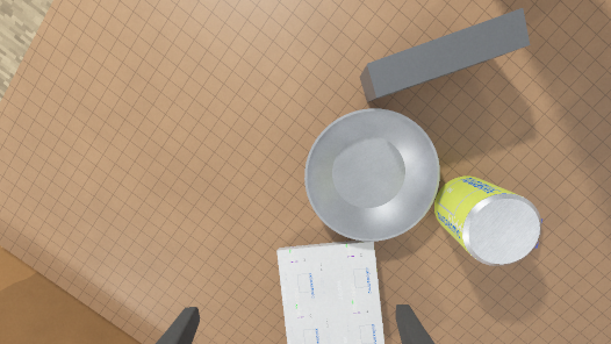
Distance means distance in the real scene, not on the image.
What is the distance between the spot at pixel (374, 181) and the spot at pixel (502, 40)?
7.8 inches

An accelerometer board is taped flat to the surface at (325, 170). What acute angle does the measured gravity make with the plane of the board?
47 deg

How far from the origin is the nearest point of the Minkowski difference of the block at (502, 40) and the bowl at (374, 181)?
0.3 inches

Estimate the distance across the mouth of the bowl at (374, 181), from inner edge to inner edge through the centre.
5.8 inches

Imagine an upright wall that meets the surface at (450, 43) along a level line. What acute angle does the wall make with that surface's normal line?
0 deg

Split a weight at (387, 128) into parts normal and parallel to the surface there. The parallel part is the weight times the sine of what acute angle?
46 deg

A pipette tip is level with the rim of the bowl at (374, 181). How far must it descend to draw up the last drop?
1.4 inches

